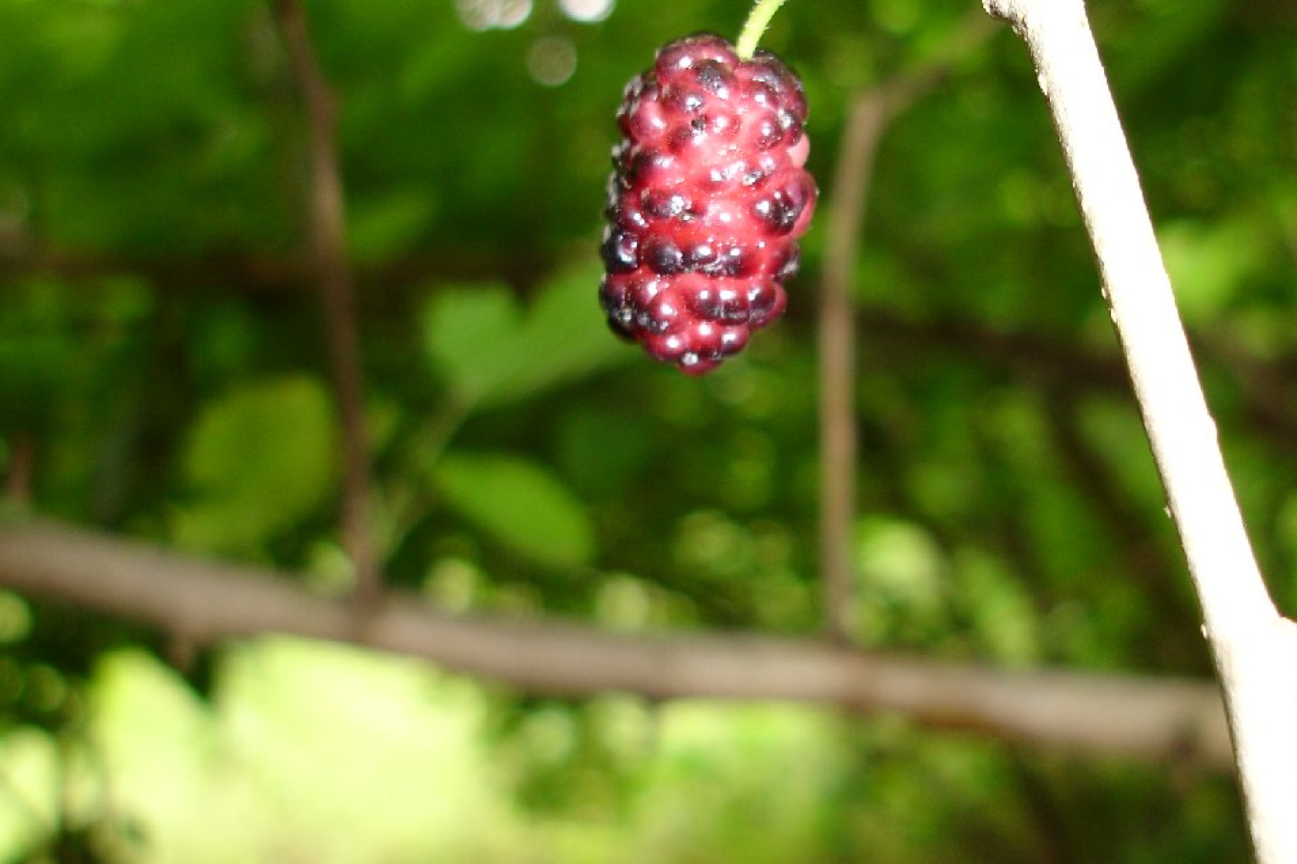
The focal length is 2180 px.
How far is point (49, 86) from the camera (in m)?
0.273
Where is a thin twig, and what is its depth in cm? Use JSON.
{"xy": [844, 311], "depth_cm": 28.0}
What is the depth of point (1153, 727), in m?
0.269
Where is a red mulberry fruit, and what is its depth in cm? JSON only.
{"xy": [704, 200], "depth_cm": 15.0}
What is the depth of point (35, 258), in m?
0.305
